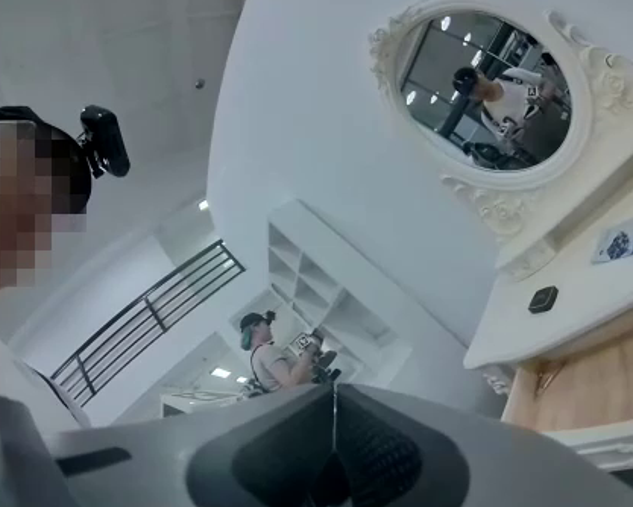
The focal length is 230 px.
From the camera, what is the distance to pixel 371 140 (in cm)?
88.2

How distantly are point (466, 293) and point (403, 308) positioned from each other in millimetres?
360

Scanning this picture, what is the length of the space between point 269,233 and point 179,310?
2.638m

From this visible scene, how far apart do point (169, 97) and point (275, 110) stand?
11.364ft

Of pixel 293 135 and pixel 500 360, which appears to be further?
pixel 293 135

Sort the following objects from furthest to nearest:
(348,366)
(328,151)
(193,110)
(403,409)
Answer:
(193,110)
(348,366)
(328,151)
(403,409)

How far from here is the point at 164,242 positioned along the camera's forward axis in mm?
4015

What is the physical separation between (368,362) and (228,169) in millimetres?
2093

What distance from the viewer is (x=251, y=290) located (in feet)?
10.822

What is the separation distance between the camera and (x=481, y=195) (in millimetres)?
642

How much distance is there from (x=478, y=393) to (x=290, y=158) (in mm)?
1755

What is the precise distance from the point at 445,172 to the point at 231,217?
257.4 cm

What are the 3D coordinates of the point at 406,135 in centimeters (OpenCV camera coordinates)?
(30.9, -42.2, 73.3)

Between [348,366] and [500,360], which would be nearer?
[500,360]

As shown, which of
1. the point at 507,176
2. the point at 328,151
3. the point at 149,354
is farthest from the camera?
the point at 149,354

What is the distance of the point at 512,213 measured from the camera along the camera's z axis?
585mm

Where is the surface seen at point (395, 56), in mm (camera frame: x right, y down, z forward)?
(241, -649, 602)

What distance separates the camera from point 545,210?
0.501 metres

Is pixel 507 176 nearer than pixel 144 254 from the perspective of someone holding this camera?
Yes

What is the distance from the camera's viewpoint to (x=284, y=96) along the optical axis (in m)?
1.079

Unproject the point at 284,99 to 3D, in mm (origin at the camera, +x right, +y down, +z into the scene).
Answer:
(-178, -807, 1094)

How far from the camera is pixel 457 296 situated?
993 millimetres

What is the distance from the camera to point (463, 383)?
3.244 feet
